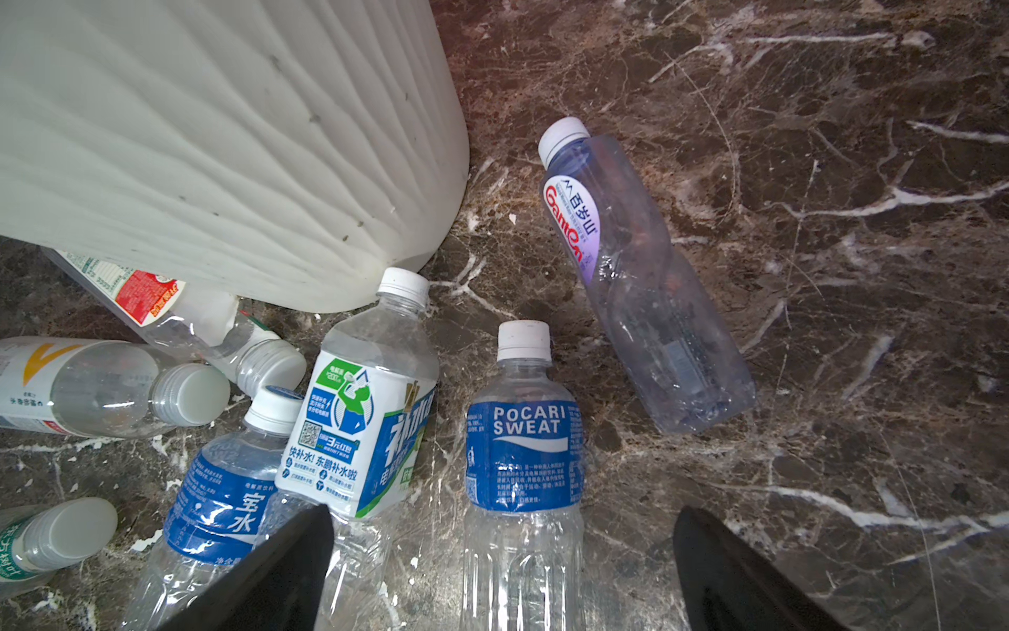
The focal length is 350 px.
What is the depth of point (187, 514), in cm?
19.7
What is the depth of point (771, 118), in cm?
23.4
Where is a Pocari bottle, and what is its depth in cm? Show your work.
Position in the image: (523, 417)
Edge pixels: (466, 475), (582, 476)
Apparent size = √((582 - 466)² + (476 - 475)²) = 116 px
True size ≈ 5.8 cm
Distance = focal length × true size / apparent size = 350 × 5.8 / 116 = 17.5 cm
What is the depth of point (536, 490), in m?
0.164
